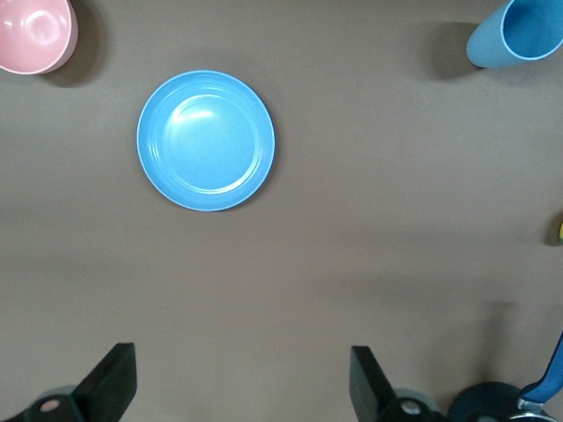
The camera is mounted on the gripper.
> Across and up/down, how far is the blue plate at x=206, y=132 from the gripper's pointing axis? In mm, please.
80 to the left; 146 up
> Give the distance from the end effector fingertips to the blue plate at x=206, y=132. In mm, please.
429
